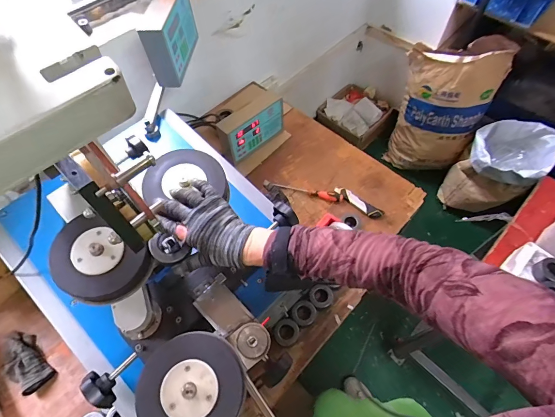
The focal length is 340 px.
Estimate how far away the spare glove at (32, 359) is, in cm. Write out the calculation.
Opposite edges: (8, 335), (39, 389)
Real size parallel to the image plane: about 14.9 cm
Size in pixels = sqrt((39 - 8)^2 + (389 - 335)^2) = 62 px
Depth = focal length * real size / size in pixels = 340 * 14.9 / 62 = 81.7 cm
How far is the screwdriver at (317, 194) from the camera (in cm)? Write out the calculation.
Opposite edges: (267, 185), (342, 195)
Real size parallel to the image plane: about 23.4 cm
Size in pixels = sqrt((342 - 267)^2 + (195 - 185)^2) = 76 px
Depth = focal length * real size / size in pixels = 340 * 23.4 / 76 = 104.7 cm
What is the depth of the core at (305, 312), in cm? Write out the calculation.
Opposite edges: (295, 304), (313, 322)
Real size parallel to the image plane: about 6.5 cm
Size in pixels = sqrt((313 - 295)^2 + (322 - 304)^2) = 25 px
Depth = focal length * real size / size in pixels = 340 * 6.5 / 25 = 88.4 cm
